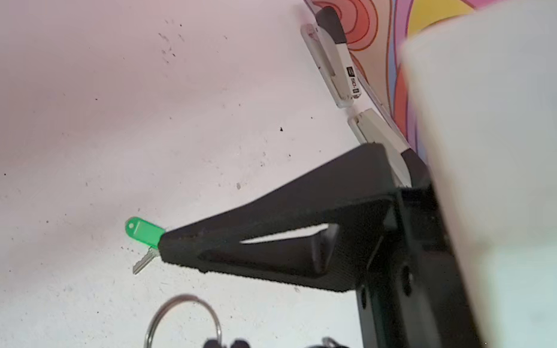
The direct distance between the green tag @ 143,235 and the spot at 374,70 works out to 0.54 m.
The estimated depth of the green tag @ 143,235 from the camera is 0.43 m.
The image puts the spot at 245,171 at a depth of 0.53 m.
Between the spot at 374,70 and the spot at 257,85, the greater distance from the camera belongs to the spot at 374,70.
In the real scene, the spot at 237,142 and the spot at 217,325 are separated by 0.22 m, point to point.
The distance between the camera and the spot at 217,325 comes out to 0.44 m.
